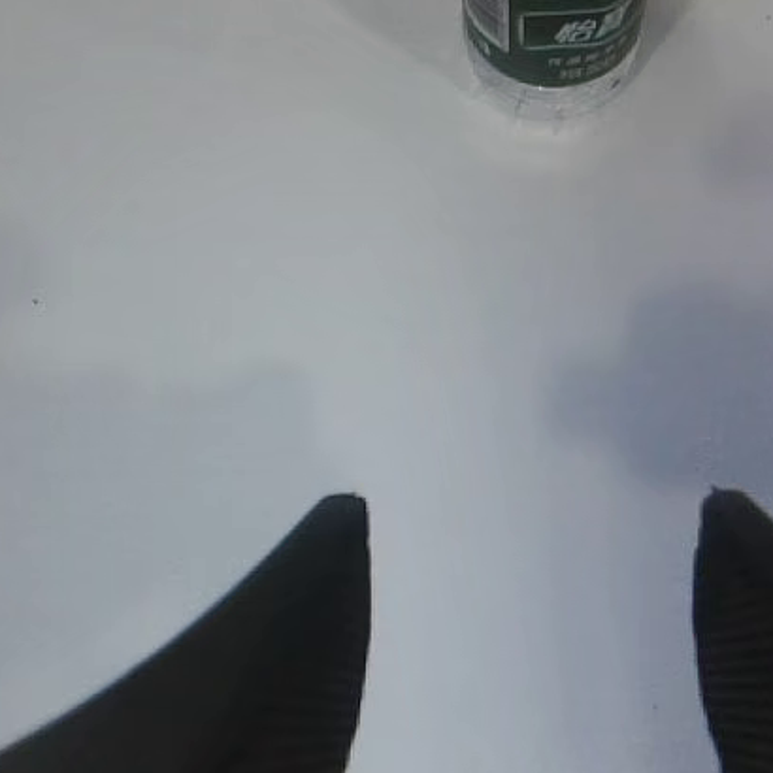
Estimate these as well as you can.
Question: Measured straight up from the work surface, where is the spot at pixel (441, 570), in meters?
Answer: 0.000 meters

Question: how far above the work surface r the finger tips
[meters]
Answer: 0.169 meters

